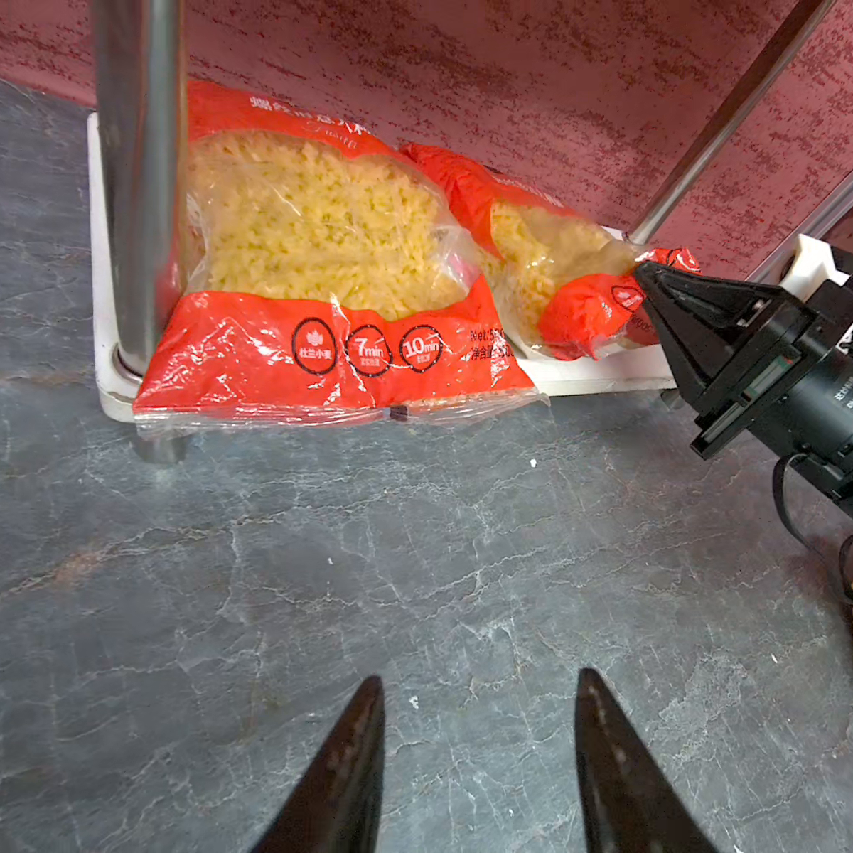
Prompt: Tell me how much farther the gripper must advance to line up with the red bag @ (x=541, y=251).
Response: The red bag @ (x=541, y=251) lies ahead of the gripper tips, along the gripper axis, by 25.0 cm.

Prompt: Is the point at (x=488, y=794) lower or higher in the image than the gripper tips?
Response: In the image, the point at (x=488, y=794) appears lower than the gripper tips.

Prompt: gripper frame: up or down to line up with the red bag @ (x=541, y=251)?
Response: For pointing at the red bag @ (x=541, y=251), the required vertical shift in gripper coordinates is up.

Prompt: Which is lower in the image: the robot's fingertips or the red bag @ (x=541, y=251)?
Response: In the image, the robot's fingertips appear lower than the red bag @ (x=541, y=251).

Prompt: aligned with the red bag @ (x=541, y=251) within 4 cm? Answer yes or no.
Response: No.

